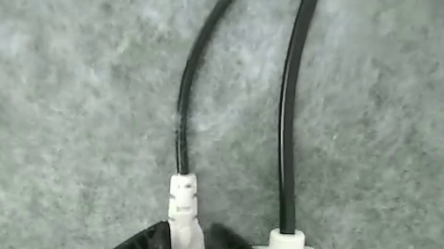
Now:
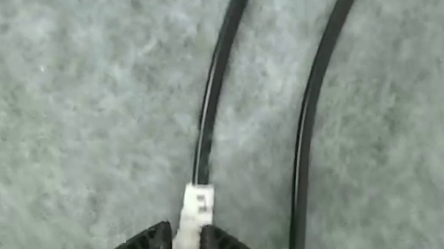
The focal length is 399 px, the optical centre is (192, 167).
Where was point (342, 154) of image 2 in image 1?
[328, 133]
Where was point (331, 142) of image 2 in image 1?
[315, 122]
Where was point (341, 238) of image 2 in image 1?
[333, 216]
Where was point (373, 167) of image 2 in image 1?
[362, 142]
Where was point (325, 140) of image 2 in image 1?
[309, 120]
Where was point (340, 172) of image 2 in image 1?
[327, 151]
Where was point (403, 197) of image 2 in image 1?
[395, 170]
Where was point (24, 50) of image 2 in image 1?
[5, 63]
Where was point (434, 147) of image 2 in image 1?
[425, 117]
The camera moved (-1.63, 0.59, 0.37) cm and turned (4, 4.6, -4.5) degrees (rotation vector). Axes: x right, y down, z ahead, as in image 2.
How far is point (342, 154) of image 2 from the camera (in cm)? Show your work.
In image 1: (328, 133)
Lens distortion: small
Corrected for the turn = (328, 133) rotated by (-4, -4.6, 4.5) degrees = (294, 171)
Parallax in x = 294 − 342 = -48 px
Pixels from centre = 294 − 192 = 102 px
Depth = (focal length × move right − pixels from centre × move ahead) ÷ parallax = (399 × (-1.63) − 102 × 0.37) ÷ (-48) = (-650.37 − 37.74) ÷ (-48) = -688.11 ÷ (-48) = 14.3 cm
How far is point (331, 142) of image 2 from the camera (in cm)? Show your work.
In image 1: (315, 122)
Lens distortion: small
Corrected for the turn = (315, 122) rotated by (-4, -4.6, 4.5) degrees = (282, 159)
Parallax in x = 282 − 331 = -49 px
Pixels from centre = 282 − 192 = 90 px
Depth = (focal length × move right − pixels from centre × move ahead) ÷ parallax = (399 × (-1.63) − 90 × 0.37) ÷ (-49) = (-650.37 − 33.3) ÷ (-49) = -683.67 ÷ (-49) = 14.0 cm
